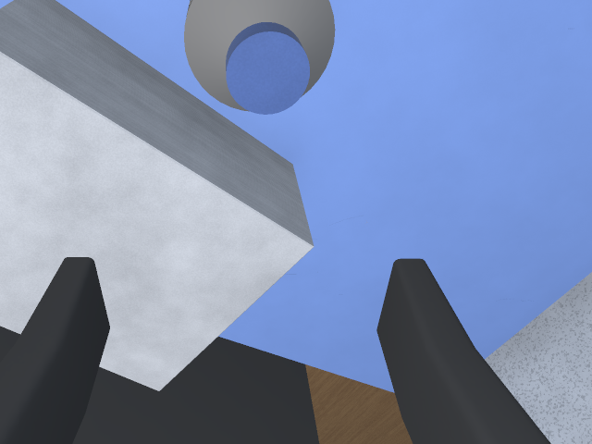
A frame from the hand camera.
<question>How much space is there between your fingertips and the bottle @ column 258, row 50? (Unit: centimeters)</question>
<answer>About 9.8cm.</answer>
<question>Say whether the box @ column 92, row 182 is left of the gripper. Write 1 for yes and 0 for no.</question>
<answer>1</answer>
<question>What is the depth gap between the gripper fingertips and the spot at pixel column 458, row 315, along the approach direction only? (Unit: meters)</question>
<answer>0.243m forward.</answer>
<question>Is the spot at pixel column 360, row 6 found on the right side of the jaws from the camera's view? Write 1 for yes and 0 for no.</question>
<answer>1</answer>
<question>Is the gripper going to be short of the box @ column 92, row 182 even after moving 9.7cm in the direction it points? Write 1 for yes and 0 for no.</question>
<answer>1</answer>
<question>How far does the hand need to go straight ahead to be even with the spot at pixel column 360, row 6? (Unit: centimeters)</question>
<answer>That'd be 24.2cm.</answer>
